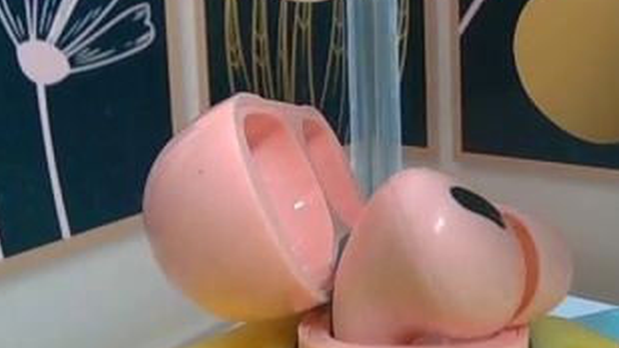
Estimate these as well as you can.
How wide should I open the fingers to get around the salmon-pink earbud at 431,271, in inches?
0.6 in
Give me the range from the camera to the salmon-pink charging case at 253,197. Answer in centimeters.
6.6 cm
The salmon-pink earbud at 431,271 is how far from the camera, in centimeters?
6.4 cm
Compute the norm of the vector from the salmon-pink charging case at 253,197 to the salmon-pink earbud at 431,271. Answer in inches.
0.6 in
